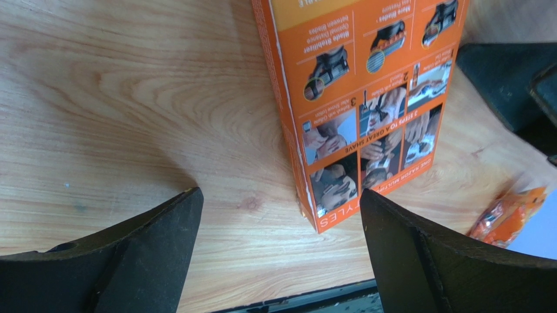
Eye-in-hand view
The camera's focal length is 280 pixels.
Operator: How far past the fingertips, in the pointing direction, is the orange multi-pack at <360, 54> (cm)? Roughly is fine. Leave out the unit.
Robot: 3
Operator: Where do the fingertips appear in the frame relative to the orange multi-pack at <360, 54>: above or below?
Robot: below
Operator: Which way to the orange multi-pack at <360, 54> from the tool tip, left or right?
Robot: right
